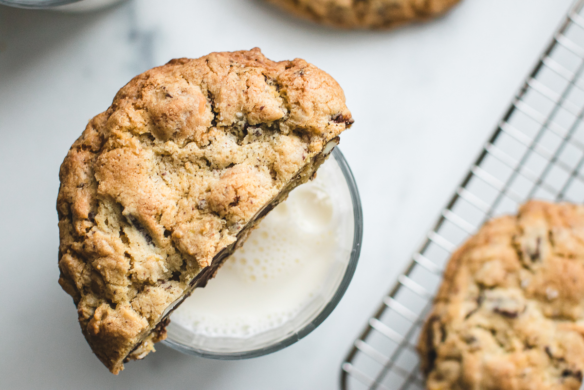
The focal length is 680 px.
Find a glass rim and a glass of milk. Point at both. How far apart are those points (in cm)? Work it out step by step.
Glass rim: pixel (327, 307), depth: about 21.5 cm
Glass of milk: pixel (279, 273), depth: about 22.0 cm
Difference across the image: about 1.8 cm
Depth difference = 22.0 - 21.5 = 0.5 cm
Total distance = sqrt(difference across the image^2 + depth difference^2) = sqrt(1.8^2 + 0.5^2) = 1.9 cm
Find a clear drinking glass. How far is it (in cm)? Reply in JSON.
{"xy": [312, 309], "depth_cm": 21.9}
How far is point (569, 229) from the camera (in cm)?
20.9
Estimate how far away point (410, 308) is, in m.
0.235
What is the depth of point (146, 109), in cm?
17.9
